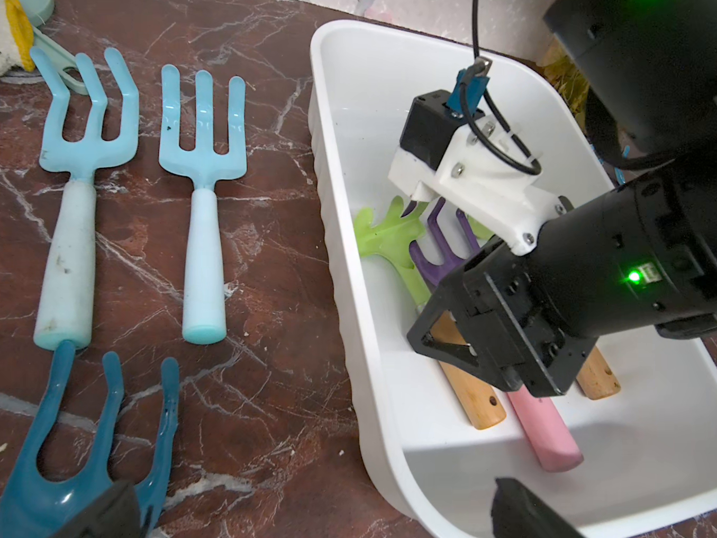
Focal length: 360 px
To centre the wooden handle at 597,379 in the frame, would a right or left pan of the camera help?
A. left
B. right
B.

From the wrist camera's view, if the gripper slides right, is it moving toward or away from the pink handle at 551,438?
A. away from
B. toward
B.

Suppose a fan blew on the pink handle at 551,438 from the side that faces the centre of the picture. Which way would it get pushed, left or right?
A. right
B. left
A.

